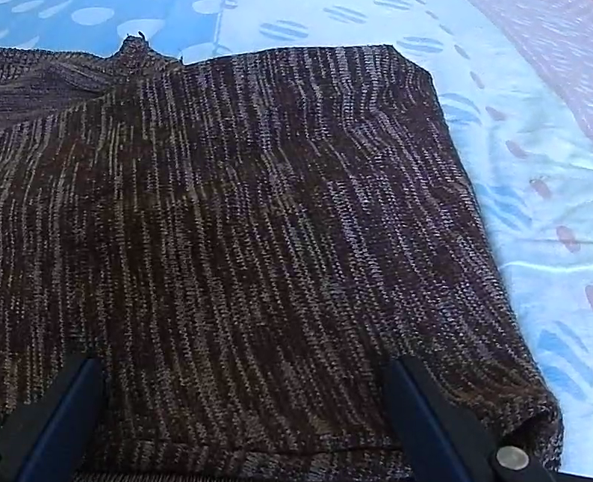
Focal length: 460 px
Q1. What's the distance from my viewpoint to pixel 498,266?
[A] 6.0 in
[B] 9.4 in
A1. A

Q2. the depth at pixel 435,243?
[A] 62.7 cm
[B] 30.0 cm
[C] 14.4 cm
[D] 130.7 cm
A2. C

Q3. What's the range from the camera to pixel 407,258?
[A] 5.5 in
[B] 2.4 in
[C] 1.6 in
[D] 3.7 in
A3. A

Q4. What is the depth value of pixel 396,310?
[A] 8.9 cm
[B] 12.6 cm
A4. B

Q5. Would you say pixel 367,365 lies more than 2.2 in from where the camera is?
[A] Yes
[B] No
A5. A

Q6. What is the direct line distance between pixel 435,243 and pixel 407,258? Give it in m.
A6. 0.013 m

